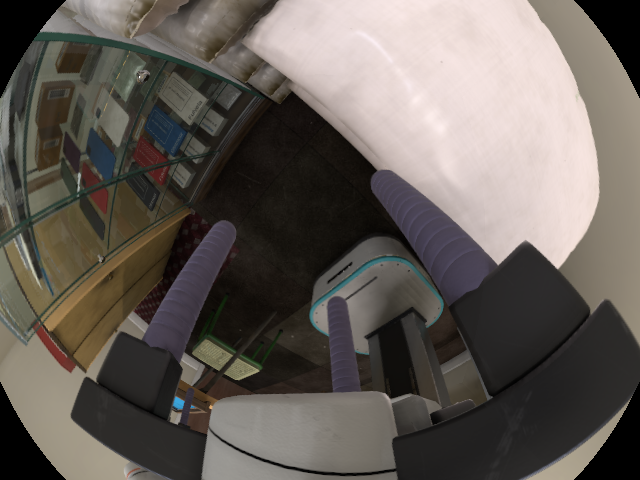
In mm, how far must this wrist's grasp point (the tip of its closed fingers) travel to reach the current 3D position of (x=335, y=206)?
762

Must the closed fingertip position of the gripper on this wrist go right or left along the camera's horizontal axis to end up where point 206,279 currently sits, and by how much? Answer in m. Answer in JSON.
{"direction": "left", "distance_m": 0.048}

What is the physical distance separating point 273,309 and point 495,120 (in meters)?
1.273

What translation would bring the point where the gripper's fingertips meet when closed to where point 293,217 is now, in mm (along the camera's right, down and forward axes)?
(-113, -101, 781)

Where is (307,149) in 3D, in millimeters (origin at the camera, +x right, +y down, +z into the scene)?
(-50, -360, 785)

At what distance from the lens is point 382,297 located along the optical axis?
765 mm

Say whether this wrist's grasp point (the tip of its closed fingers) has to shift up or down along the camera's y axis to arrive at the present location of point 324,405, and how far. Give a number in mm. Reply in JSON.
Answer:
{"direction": "down", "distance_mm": 29}

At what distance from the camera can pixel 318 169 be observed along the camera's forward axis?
819mm

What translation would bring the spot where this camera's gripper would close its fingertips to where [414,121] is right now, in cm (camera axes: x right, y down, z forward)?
(11.2, -13.7, 5.7)

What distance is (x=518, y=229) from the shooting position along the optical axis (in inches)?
9.03

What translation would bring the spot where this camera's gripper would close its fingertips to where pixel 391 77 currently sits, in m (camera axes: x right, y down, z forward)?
(0.082, -0.179, 0.032)

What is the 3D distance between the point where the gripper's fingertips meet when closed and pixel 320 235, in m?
0.812

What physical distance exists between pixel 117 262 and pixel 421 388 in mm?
1092

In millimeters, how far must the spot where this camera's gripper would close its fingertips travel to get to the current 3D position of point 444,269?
101

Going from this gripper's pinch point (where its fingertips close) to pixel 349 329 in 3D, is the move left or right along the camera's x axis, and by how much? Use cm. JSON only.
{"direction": "right", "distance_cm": 2.5}

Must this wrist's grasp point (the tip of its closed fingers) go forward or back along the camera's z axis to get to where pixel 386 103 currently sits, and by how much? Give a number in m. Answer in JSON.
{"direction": "forward", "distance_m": 0.055}

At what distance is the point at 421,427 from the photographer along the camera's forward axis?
3.5cm

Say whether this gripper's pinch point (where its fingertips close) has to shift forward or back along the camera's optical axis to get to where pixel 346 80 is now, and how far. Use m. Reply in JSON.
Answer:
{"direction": "forward", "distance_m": 0.051}

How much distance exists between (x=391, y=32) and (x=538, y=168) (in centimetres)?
27.0

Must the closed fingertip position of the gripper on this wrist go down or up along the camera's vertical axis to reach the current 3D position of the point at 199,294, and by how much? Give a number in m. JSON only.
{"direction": "down", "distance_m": 0.022}
